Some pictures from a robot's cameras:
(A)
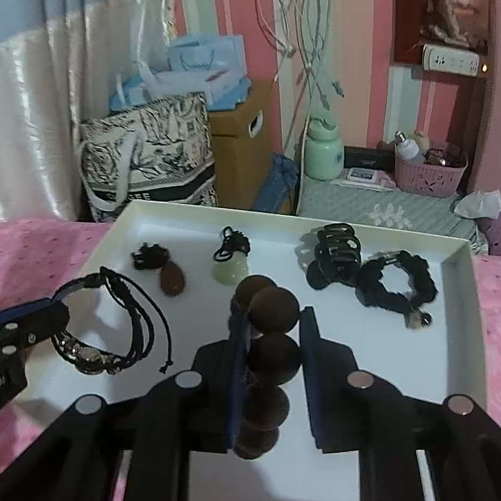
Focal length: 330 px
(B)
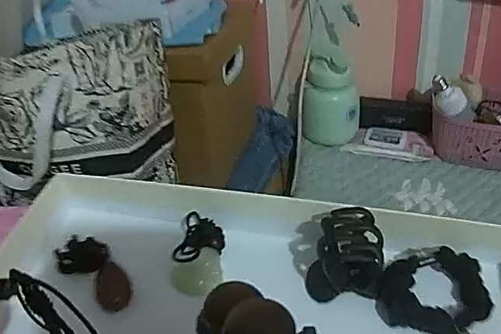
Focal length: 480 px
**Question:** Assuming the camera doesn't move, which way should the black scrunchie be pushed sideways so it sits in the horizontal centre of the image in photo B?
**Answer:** left

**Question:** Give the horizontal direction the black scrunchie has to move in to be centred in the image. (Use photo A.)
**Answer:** left

